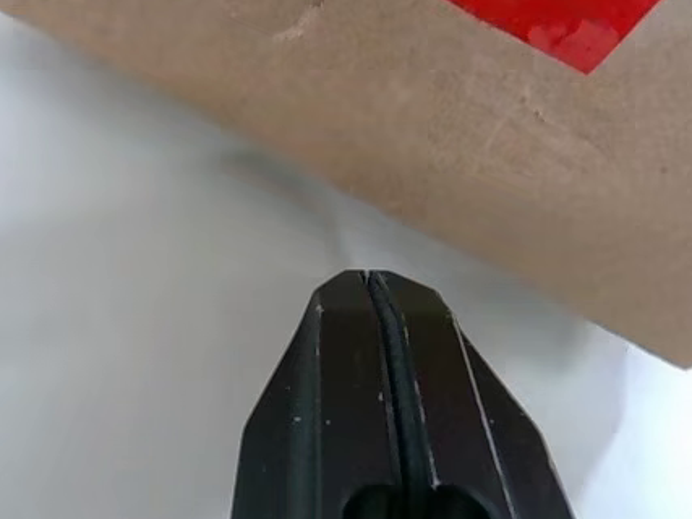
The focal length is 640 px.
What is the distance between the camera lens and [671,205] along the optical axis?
89 millimetres

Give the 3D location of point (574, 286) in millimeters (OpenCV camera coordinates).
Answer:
(37, 4, 104)

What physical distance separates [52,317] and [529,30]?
0.078 meters

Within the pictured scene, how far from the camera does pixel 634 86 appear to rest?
80mm

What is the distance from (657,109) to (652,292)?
33mm

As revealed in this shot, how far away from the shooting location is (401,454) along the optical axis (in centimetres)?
6.2

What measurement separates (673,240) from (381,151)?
0.144ft

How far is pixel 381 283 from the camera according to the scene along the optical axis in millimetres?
86

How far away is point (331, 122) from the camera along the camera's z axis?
9.0cm

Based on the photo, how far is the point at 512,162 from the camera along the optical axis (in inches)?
3.48

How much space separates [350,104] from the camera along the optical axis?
0.288 ft

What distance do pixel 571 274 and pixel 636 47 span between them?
0.123 ft

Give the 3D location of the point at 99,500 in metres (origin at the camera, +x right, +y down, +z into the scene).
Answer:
(-0.034, 0.034, 0.088)

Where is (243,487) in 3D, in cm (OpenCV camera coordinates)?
(-1.0, 2.1, 6.0)

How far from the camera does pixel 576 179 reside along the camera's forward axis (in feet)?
0.290

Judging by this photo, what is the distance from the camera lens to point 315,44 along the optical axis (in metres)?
0.081

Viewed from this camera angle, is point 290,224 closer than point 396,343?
No

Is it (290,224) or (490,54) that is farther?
(290,224)

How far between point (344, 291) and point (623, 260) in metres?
0.044

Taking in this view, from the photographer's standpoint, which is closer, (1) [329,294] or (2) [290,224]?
(1) [329,294]

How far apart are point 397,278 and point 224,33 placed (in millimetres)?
40
